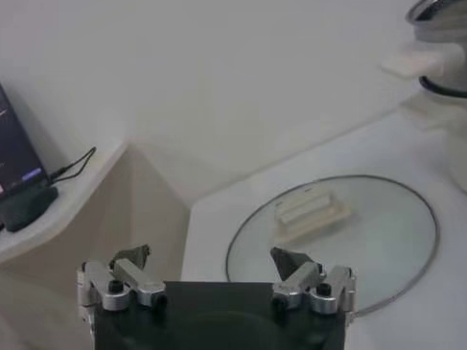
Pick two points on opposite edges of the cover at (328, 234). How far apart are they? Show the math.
True size: about 27.6 cm
Endpoints: (250, 214), (431, 261)
Size in the image = sqrt((431 - 250)^2 + (261 - 214)^2) = 187 px
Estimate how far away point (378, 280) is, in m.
0.340
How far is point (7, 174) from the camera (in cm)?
70.5
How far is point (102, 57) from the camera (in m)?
0.636
